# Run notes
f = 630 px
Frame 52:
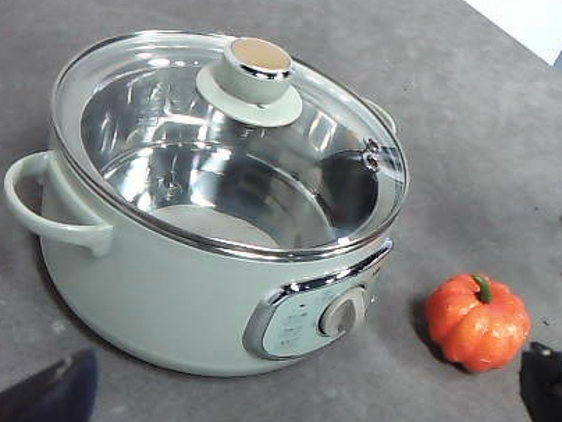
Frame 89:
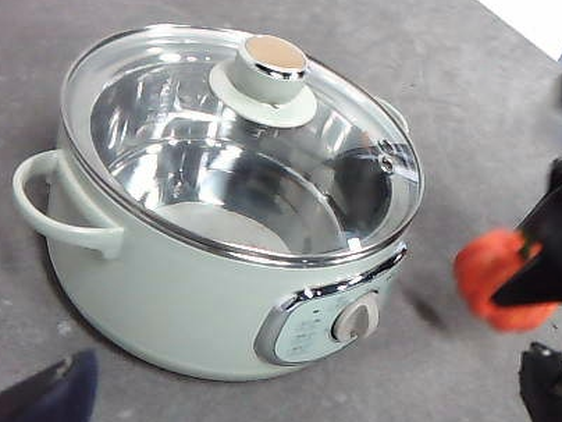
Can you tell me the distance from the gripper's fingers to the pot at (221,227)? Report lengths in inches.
16.0 inches
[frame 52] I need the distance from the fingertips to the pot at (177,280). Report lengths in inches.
9.5 inches
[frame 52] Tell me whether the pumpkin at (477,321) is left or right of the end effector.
right
